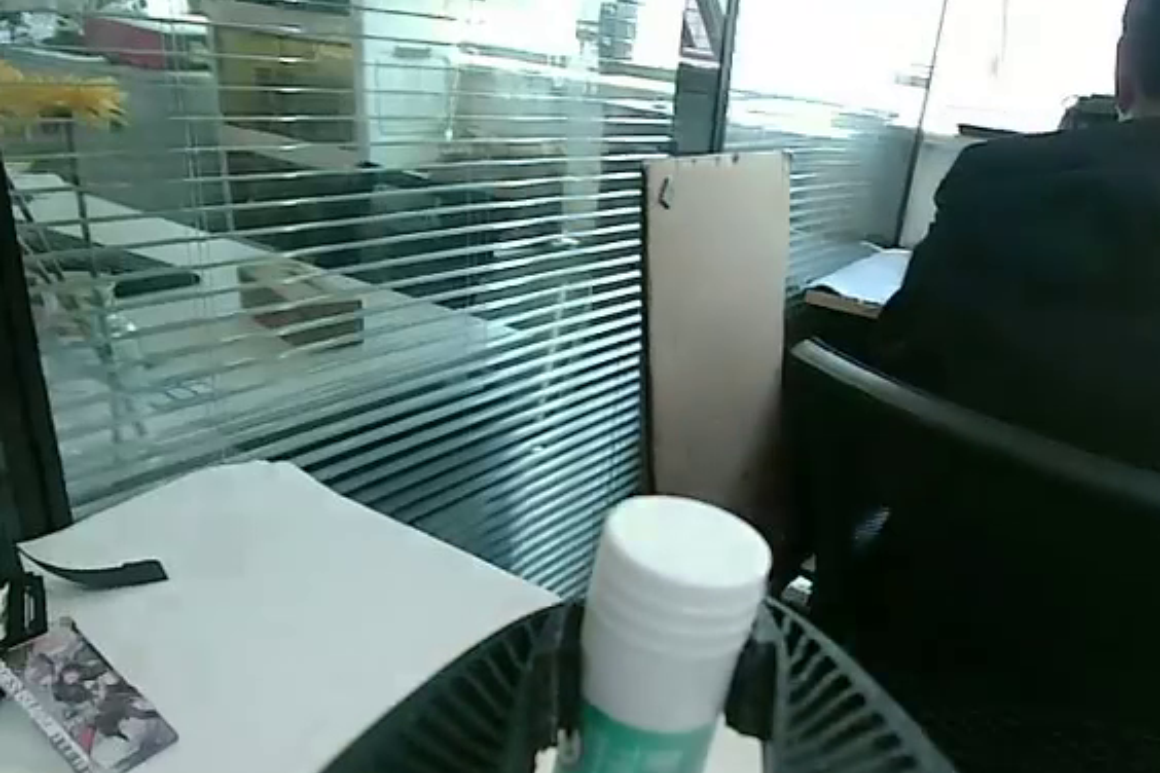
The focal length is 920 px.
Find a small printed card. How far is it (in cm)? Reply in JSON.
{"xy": [83, 702], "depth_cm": 51.5}
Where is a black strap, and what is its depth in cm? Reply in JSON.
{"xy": [93, 574], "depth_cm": 64.8}
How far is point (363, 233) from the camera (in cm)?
96.5
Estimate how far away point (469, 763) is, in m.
0.095
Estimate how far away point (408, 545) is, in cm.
75.3
